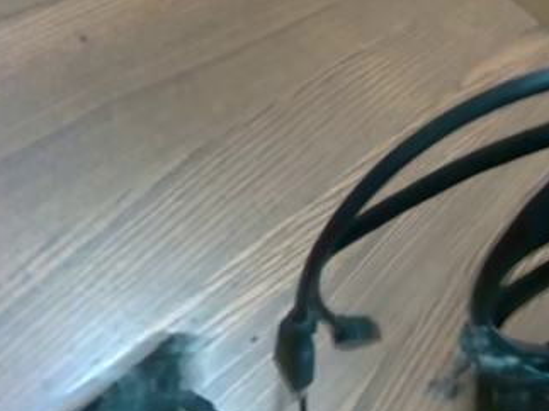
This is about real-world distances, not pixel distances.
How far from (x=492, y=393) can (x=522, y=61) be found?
0.819m

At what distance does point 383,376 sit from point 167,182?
27.9cm

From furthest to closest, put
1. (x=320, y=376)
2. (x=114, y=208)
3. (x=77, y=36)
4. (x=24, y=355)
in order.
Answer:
(x=77, y=36), (x=114, y=208), (x=320, y=376), (x=24, y=355)

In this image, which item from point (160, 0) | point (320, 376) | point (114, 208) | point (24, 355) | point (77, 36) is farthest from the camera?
point (160, 0)

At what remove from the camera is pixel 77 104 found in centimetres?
59.0

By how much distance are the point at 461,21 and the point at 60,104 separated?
576 millimetres

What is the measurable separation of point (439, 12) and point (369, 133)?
28.8 cm

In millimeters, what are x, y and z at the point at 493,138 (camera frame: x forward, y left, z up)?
(689, -285, 87)

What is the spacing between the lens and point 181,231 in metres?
0.543

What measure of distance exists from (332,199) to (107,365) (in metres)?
0.268

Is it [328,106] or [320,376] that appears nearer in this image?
[320,376]

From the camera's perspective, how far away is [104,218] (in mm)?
534

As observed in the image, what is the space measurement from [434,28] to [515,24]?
0.161 metres

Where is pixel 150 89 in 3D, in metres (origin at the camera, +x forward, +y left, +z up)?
(0.619, 0.135, 0.129)

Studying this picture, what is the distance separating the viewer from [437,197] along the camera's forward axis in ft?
2.050

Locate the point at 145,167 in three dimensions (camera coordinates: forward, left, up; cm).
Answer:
(56.9, 12.7, 3.9)

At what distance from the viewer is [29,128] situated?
566 mm

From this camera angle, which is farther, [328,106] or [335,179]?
[328,106]

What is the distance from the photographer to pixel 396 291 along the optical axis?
554 millimetres

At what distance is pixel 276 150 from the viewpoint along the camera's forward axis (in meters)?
0.612

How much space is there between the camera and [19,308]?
1.580 feet

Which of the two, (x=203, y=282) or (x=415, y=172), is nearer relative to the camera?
(x=203, y=282)

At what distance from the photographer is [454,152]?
2.173 ft
